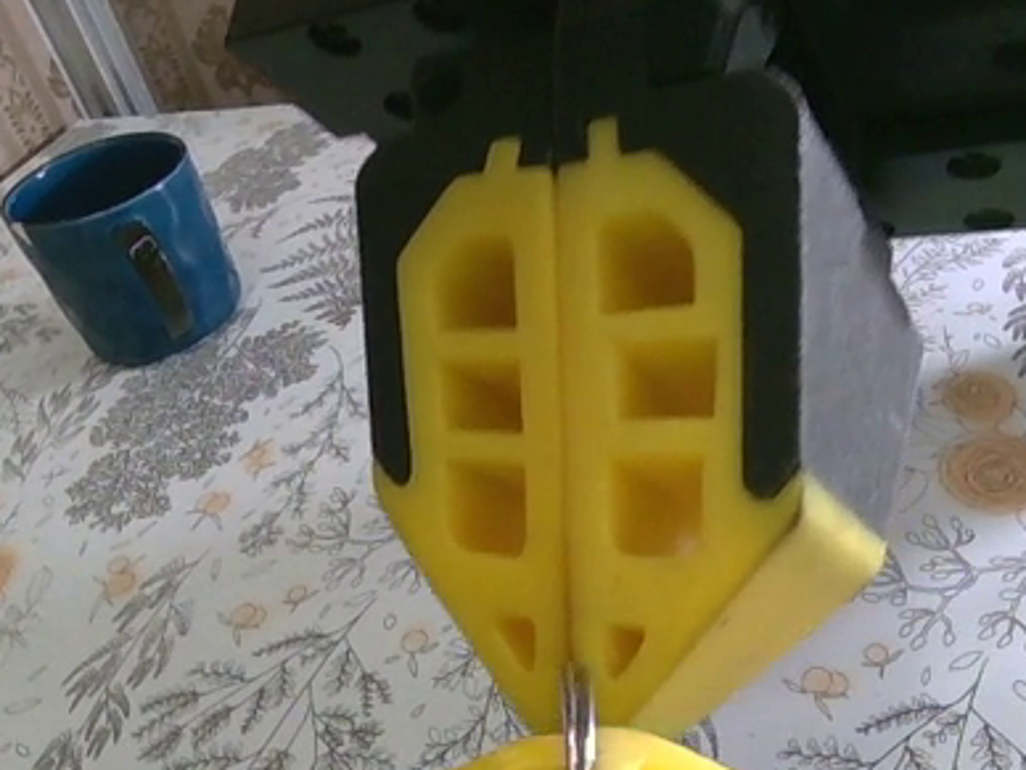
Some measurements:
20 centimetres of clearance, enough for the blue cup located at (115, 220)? yes
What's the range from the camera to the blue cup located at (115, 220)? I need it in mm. 454 millimetres
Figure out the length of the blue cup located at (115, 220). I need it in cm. 11.6 centimetres
